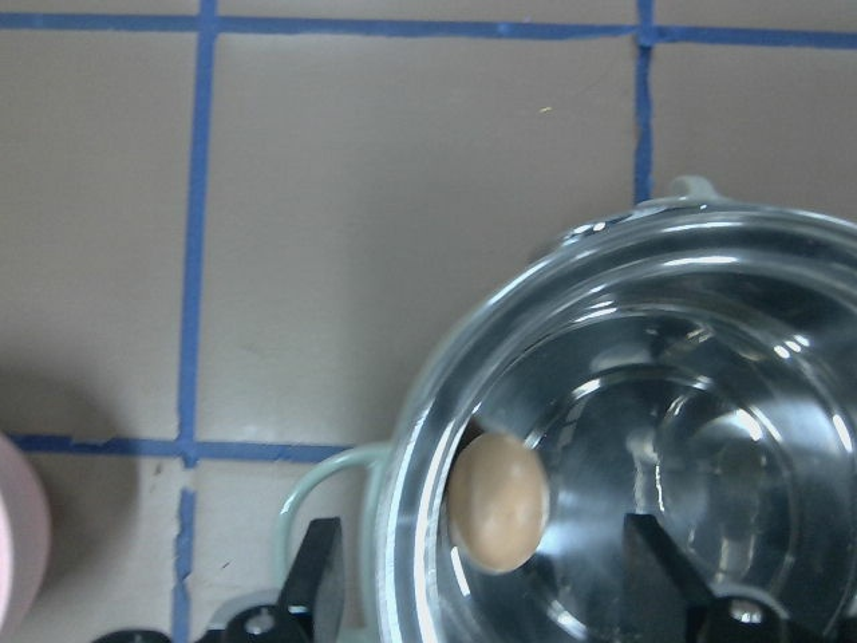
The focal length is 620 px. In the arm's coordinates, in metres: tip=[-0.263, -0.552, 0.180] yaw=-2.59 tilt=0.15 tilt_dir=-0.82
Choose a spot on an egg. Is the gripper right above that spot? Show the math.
Egg: pixel (498, 498)
Where the gripper would land: (469, 470)
Gap right in the image ≈ 0.012 m
Gap up in the image ≈ -0.012 m
Image right, in the arm's axes = (cos(yaw), sin(yaw)) = (cos(-2.59), sin(-2.59)) = (-0.852, -0.524)
Image up, in the arm's axes = (-sin(yaw), cos(yaw)) = (0.524, -0.852)
Move = gap right * image right + gap up * image up = 0.012 * (-0.852, -0.524) + (-0.012) * (0.524, -0.852) = (-0.017, 0.004) m
Goal = tip + move = (-0.263, -0.552) + (-0.017, 0.004) = (-0.280, -0.548) m
Length of the move = sqrt((-0.017)^2 + 0.004^2) = 0.017 m
Lined up (within 0.02 m)? 0.017 < 0.02, so yes
